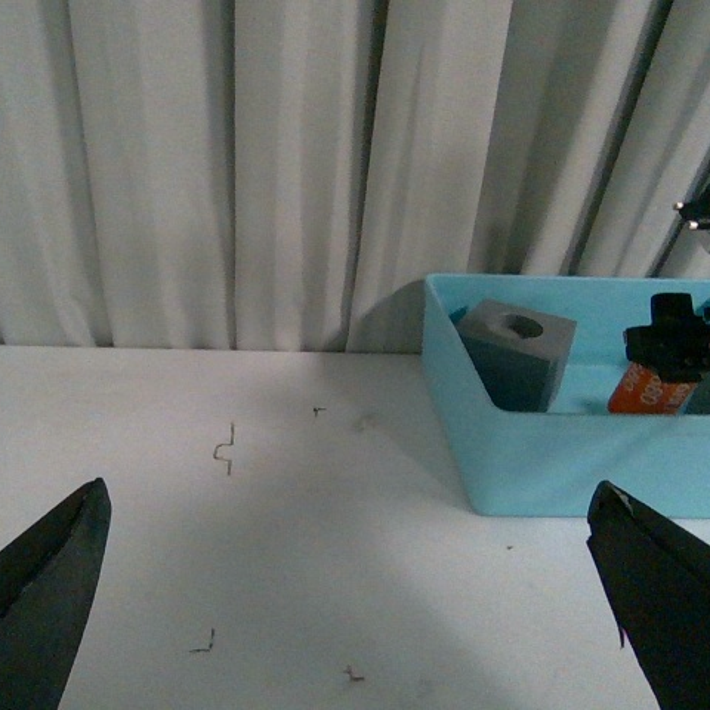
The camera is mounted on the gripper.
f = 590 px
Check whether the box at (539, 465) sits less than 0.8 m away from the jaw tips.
yes
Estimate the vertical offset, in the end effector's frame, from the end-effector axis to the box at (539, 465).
down 0.199 m
